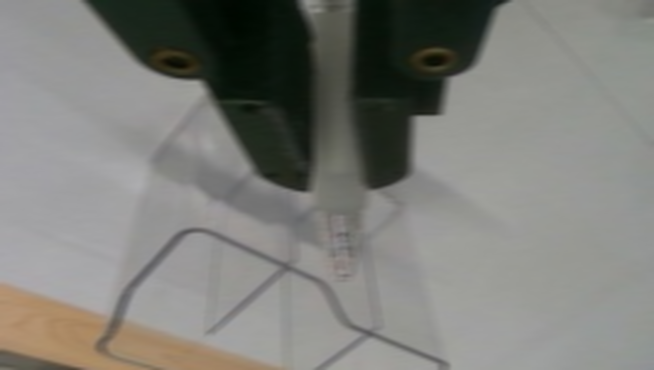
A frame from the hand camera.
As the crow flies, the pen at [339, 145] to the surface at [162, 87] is 6.6 inches.
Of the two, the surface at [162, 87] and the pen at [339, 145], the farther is the surface at [162, 87].
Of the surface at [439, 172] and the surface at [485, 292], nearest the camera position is the surface at [439, 172].
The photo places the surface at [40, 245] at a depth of 11.9 inches.
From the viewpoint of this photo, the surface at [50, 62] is 9.1 inches away.
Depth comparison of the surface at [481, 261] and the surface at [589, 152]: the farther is the surface at [481, 261].
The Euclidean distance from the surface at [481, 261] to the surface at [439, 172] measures 3.5 inches.
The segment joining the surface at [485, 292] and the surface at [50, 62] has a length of 11.5 inches.
